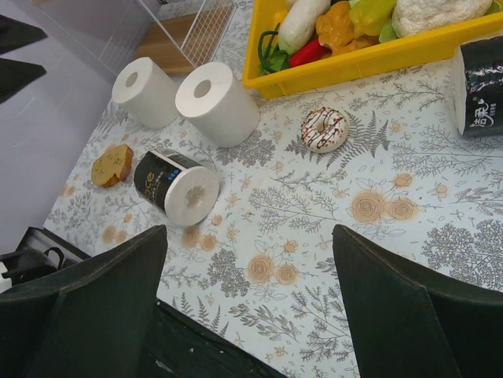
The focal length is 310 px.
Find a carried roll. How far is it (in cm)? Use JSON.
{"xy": [175, 183], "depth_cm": 45.0}
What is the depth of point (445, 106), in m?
0.41
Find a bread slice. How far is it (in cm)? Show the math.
Location: (112, 165)
Opposite edges: (95, 184), (131, 150)
Span in pixels = √((131 − 95)² + (184 − 150)²) = 50 px
Actual span ≈ 11.0 cm
Distance from the camera = focal length × actual span / span in pixels = 310 × 11.0 / 50 = 68.2 cm
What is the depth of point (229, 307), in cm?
44.7
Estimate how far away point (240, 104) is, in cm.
49.8
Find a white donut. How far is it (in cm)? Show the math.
Location: (325, 127)
Opposite edges: (307, 147), (341, 113)
Span in pixels = √((341 − 307)² + (147 − 113)²) = 48 px
Actual span ≈ 6.8 cm
Distance from the camera = focal length × actual span / span in pixels = 310 × 6.8 / 48 = 43.9 cm
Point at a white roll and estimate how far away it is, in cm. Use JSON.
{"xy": [214, 100], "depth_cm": 47.3}
